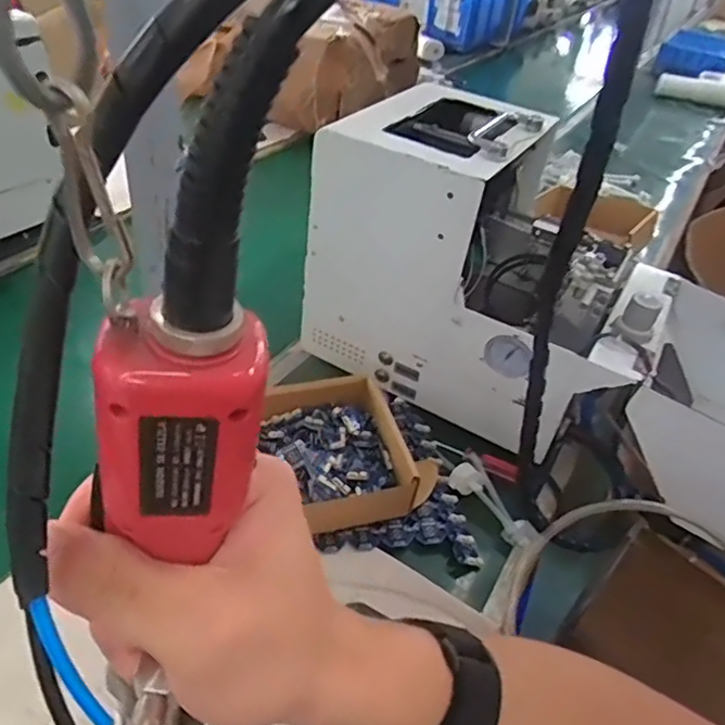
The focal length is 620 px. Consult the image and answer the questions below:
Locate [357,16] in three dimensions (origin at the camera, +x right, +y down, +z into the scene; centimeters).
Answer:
(-1.1, -73.7, 130.7)

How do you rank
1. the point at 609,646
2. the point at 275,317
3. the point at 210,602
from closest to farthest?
the point at 210,602 → the point at 609,646 → the point at 275,317

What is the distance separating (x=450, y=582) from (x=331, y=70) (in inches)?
38.73

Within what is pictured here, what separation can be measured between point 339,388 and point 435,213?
0.196m

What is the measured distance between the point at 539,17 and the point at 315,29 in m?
1.429

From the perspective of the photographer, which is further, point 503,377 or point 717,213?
point 717,213

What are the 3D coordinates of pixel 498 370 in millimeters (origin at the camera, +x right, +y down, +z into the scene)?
(133, 8, 605)

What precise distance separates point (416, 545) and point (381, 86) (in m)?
1.075

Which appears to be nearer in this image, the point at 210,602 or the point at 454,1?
the point at 210,602

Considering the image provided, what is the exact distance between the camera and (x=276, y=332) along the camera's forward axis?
61.17 inches

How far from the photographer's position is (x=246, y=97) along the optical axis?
0.365 ft

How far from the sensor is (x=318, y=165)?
57.8cm

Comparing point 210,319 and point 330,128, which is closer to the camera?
point 210,319

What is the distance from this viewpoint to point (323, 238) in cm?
61.8

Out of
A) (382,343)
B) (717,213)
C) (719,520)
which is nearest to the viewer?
(719,520)

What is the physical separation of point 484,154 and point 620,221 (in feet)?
2.073

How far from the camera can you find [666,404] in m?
0.527

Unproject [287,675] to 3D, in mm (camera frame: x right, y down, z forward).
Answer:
(-23, 95, 187)

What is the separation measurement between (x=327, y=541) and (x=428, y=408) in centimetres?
20.1

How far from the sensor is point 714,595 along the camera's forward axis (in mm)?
697

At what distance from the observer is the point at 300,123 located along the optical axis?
1.242 m

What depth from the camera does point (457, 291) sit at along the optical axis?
1.891 feet

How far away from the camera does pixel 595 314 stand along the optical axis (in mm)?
590
